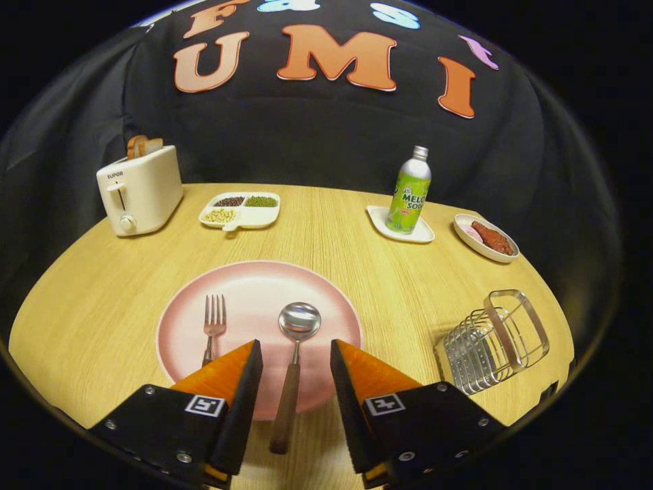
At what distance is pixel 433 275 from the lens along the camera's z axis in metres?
0.330

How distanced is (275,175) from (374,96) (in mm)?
428

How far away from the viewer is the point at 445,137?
22.40 inches

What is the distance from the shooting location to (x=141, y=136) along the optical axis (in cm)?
28.8

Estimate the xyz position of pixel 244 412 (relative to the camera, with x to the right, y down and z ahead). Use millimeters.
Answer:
(-33, 87, 67)

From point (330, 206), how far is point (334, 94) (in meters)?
0.391

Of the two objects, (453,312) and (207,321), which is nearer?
(207,321)

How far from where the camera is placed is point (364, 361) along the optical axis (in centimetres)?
11.0

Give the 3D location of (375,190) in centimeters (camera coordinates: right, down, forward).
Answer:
(16.3, -20.3, 69.4)

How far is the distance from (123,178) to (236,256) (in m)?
0.258

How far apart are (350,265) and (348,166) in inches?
17.56

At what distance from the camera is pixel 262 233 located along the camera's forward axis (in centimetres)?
38.0

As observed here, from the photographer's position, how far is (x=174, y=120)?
1.672 feet

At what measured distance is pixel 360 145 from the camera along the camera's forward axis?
60.5 cm

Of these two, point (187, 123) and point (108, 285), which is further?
point (187, 123)

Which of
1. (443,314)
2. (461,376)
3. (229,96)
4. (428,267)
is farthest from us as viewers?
(229,96)

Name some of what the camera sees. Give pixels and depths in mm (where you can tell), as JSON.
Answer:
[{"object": "spoon", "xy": [298, 335], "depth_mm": 198}, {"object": "white toaster", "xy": [140, 190], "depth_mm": 268}, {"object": "metal fork", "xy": [214, 320], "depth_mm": 203}, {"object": "wire cutlery holder", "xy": [492, 344]}, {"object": "pink plate", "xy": [256, 282], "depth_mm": 266}, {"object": "divided snack tray", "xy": [241, 209], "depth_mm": 415}]

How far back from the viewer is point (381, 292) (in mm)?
286
